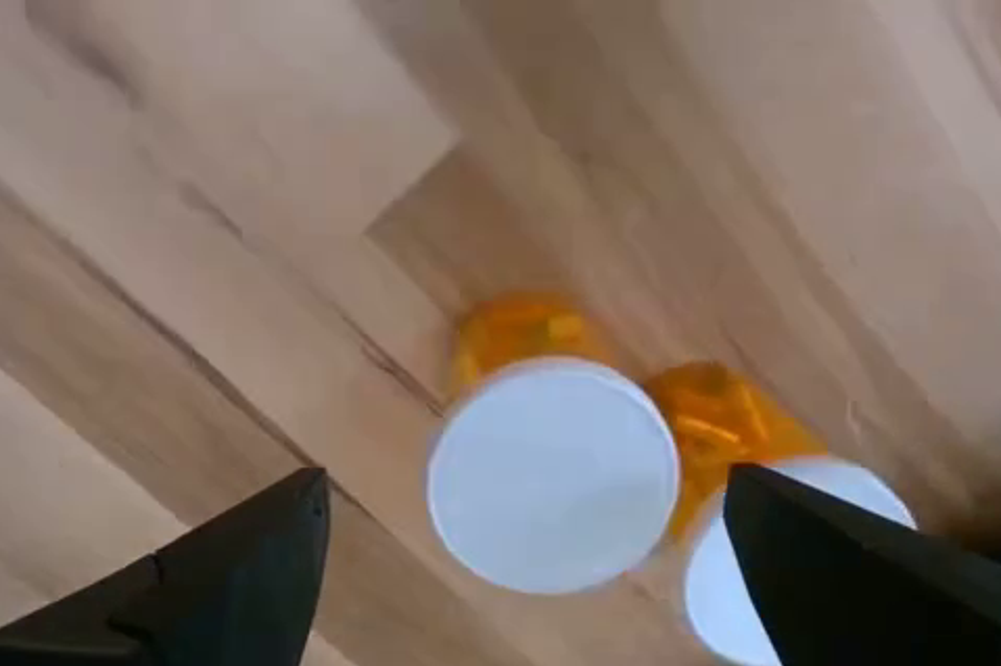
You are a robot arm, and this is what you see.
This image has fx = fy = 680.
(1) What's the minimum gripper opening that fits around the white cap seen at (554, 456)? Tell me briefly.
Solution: The span of the white cap seen at (554, 456) from edge to edge is 4.4 cm.
